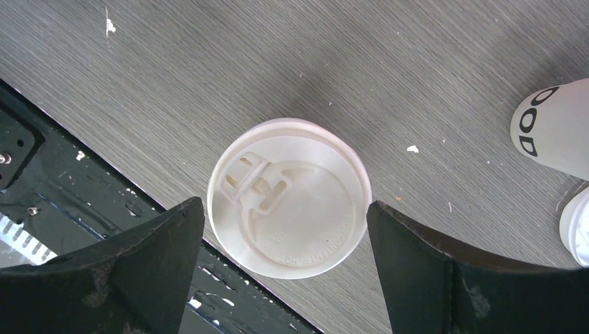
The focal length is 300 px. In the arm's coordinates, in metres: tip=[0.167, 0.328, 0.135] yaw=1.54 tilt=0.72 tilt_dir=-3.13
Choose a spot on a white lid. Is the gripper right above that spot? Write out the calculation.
White lid: pixel (289, 195)
Spot straight below the gripper: (285, 203)
Error right in the picture ≈ 0.002 m
Error up in the picture ≈ 0.004 m
Picture right, in the arm's axes = (cos(yaw), sin(yaw)) = (cos(1.54), sin(1.54)) = (0.031, 1.000)
Picture up, in the arm's axes = (-sin(yaw), cos(yaw)) = (-1.000, 0.031)
Move = error right × picture right + error up × picture up = 0.002 × (0.031, 1.000) + 0.004 × (-1.000, 0.031) = (-0.004, 0.002) m
New position = tip + move = (0.167, 0.328) + (-0.004, 0.002) = (0.163, 0.330) m
Distance to move = √((-0.004)² + 0.002²) = 0.004 m
Lined up (within 0.02 m)? 0.004 < 0.02, so yes
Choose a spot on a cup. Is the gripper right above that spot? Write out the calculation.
Cup: pixel (551, 116)
Spot straight below the gripper: (285, 203)
Error right in the picture ≈ 0.184 m
Error up in the picture ≈ 0.046 m
Picture right, in the arm's axes = (cos(yaw), sin(yaw)) = (cos(1.54), sin(1.54)) = (0.031, 1.000)
Picture up, in the arm's axes = (-sin(yaw), cos(yaw)) = (-1.000, 0.031)
Move = error right × picture right + error up × picture up = 0.184 × (0.031, 1.000) + 0.046 × (-1.000, 0.031) = (-0.040, 0.185) m
New position = tip + move = (0.167, 0.328) + (-0.040, 0.185) = (0.127, 0.513) m
Distance to move = √((-0.040)² + 0.185²) = 0.189 m
Lined up (within 0.02 m)? 0.189 ≥ 0.02, so no
